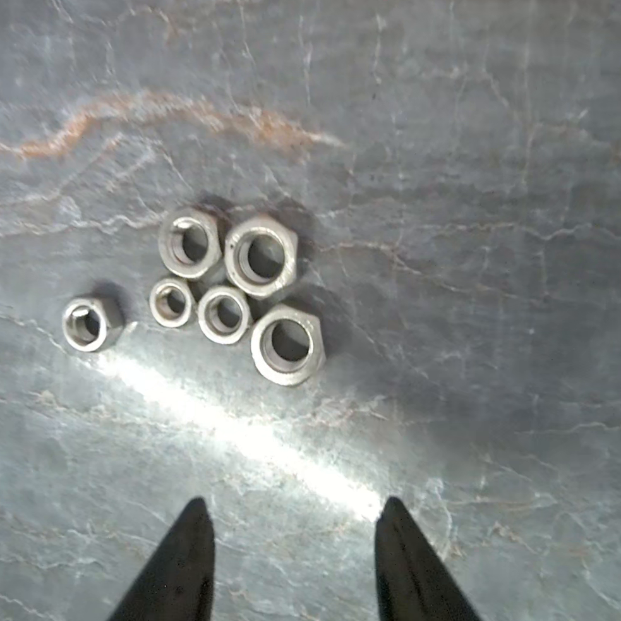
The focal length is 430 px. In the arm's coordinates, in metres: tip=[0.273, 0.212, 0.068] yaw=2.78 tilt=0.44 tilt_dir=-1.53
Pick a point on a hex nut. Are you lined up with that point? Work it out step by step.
Hex nut: pixel (91, 314)
Spot straight below the gripper: (319, 431)
Gap right in the image ≈ -0.086 m
Gap up in the image ≈ 0.037 m
Image right, in the arm's axes = (cos(yaw), sin(yaw)) = (cos(2.78), sin(2.78)) = (-0.935, 0.354)
Image up, in the arm's axes = (-sin(yaw), cos(yaw)) = (-0.354, -0.935)
Move = gap right × image right + gap up × image up = -0.086 × (-0.935, 0.354) + 0.037 × (-0.354, -0.935) = (0.067, -0.065) m
Goal = tip + move = (0.273, 0.212) + (0.067, -0.065) = (0.340, 0.147) m
Length of the move = √(0.067² + (-0.065)²) = 0.093 m
Lined up (within 0.02 m)? 0.093 ≥ 0.02, so no
